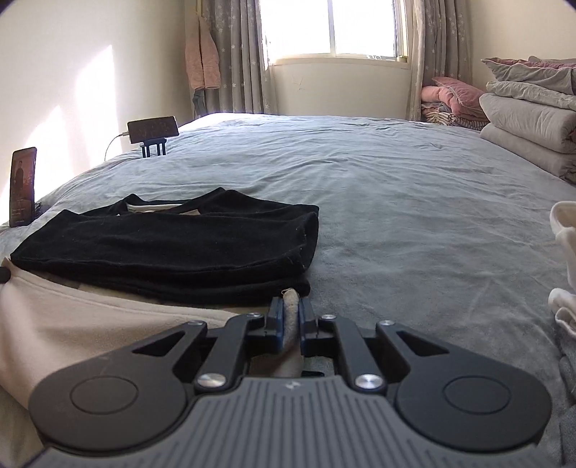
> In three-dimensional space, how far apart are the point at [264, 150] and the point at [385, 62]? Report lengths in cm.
They're about 211.6 cm apart.
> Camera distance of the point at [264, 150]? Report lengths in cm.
Somewhere near 60.0 cm.
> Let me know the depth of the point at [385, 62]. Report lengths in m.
1.914 m, roughly.
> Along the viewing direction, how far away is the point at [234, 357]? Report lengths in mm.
67 mm, roughly.
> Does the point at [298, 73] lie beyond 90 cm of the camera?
Yes
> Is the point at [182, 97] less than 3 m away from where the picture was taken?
Yes
